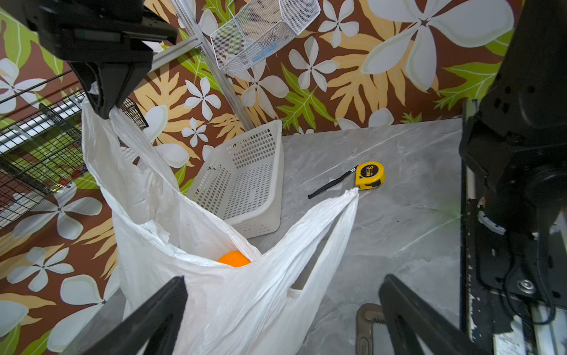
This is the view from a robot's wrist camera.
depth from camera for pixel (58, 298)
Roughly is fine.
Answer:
49 cm
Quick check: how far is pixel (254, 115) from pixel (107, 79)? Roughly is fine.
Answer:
72 cm
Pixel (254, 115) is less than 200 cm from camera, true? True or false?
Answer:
true
